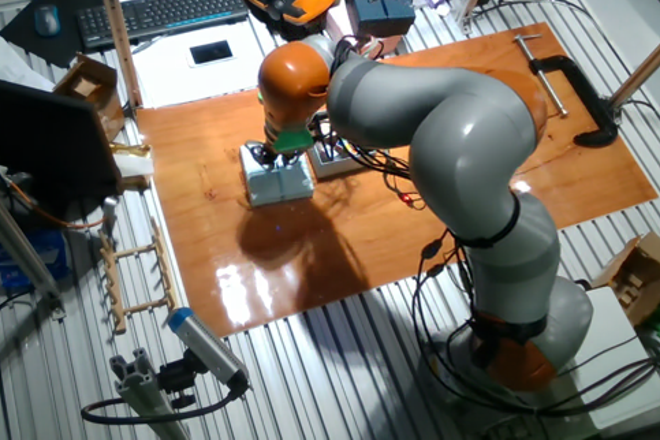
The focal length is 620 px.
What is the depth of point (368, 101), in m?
0.91
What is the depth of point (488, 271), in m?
0.90
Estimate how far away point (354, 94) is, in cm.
92.4
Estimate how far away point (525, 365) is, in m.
0.93
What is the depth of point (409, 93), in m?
0.89
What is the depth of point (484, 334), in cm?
95.4
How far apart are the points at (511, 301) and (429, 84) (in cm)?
33.8
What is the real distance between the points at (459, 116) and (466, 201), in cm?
10.8
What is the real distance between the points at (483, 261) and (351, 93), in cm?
31.3
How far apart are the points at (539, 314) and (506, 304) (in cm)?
5.0
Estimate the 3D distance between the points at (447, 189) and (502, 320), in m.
0.27
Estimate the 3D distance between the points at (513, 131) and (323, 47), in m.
0.43
